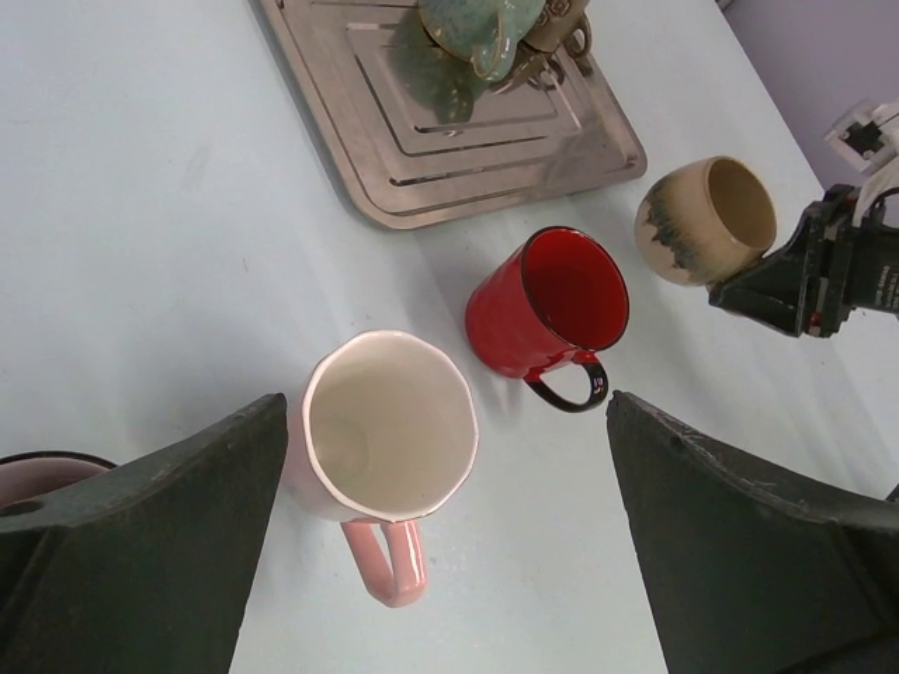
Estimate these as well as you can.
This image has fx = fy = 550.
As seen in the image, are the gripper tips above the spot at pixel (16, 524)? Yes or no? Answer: Yes.
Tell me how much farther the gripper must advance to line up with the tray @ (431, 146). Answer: Roughly 33.0 centimeters.
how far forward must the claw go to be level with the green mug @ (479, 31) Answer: Roughly 42.0 centimeters.
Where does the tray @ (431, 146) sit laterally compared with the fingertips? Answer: 1.5 centimeters to the left.
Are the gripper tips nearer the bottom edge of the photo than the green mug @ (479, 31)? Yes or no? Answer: Yes.
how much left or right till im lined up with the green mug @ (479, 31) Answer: 2.5 centimeters to the right.
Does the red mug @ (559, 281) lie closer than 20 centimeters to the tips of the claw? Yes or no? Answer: No.
